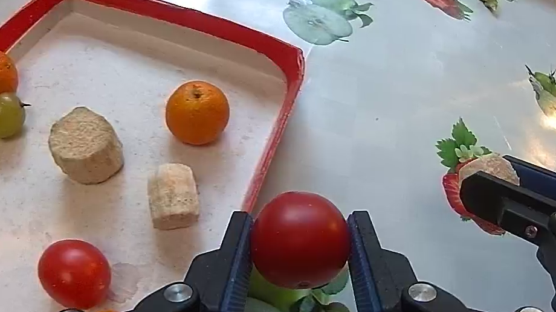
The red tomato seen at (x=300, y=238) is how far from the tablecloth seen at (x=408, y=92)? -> Around 208 mm.
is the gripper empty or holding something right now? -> It's holding something round and red between its fingers.
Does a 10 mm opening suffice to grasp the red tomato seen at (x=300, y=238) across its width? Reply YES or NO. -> NO.
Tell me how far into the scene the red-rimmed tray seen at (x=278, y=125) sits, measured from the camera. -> Around 208 mm.
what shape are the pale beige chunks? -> They're short, roughly cylindrical pieces.
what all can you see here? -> Two red tomatoes, small orange citrus fruits, a green grape, two pale beige chunks, a red-rimmed tray, a fruit-print tablecloth and a black gripper.
